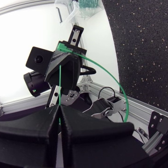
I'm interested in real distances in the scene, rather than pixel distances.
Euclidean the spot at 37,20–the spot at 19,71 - 40.1 centimeters
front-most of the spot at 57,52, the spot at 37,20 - the spot at 57,52
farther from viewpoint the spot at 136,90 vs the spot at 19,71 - the spot at 19,71
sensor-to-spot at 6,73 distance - 59.6 centimeters
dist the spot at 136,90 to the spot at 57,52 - 39.8 centimeters
